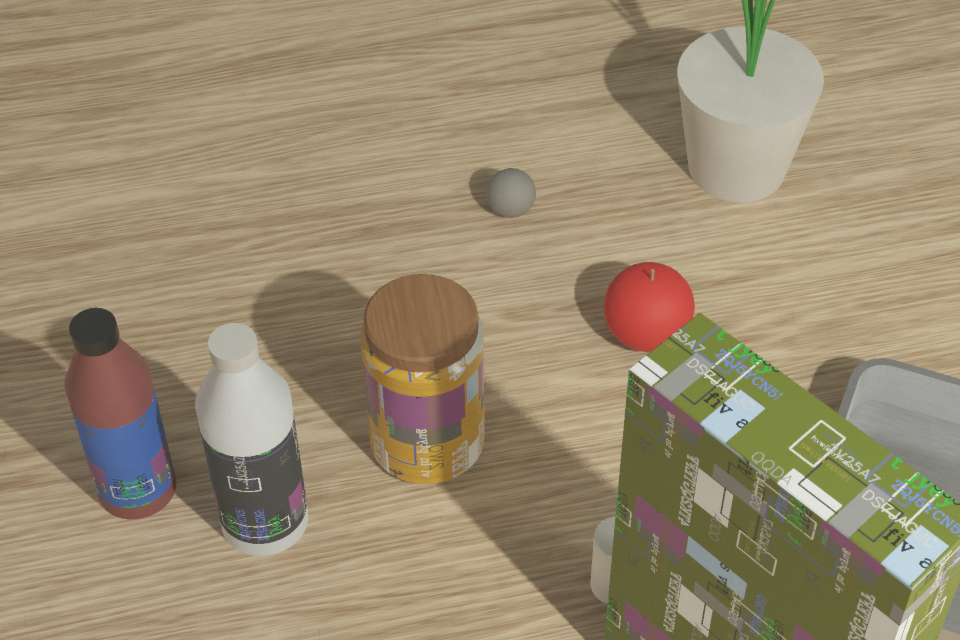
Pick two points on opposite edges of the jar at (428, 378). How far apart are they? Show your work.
Physical size ≈ 8.1 cm
Endpoints: (364, 379), (483, 378)
Size in the image = √((483 - 364)² + (379 - 378)²) = 119 px
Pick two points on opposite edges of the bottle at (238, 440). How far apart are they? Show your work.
Physical size ≈ 6.0 cm
Endpoints: (204, 448), (295, 429)
Size in the image = √((295 - 204)² + (448 - 429)²) = 93 px
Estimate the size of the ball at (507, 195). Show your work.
Physical size ≈ 3.9 cm
Endpoints: (494, 210), (528, 175)
Size in the image = √((528 - 494)² + (210 - 175)²) = 49 px
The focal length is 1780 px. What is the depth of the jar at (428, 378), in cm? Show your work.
Depth = focal length · physical size / size in the image = 1780 · 8.1 / 119 = 121.2 cm
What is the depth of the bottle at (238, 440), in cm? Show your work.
Depth = focal length · physical size / size in the image = 1780 · 6.0 / 93 = 114.8 cm
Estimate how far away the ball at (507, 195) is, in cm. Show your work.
Depth = focal length · physical size / size in the image = 1780 · 3.9 / 49 = 141.7 cm
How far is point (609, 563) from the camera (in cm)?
116.9
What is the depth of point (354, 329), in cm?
136.6
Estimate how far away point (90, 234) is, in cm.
143.1
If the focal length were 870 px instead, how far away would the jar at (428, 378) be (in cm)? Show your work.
Depth = focal length · physical size / size in the image = 870 · 8.1 / 119 = 59.2 cm
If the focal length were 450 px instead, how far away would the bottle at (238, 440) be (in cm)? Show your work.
Depth = focal length · physical size / size in the image = 450 · 6.0 / 93 = 29.0 cm
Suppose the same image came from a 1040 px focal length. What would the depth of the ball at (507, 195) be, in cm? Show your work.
Depth = focal length · physical size / size in the image = 1040 · 3.9 / 49 = 82.8 cm
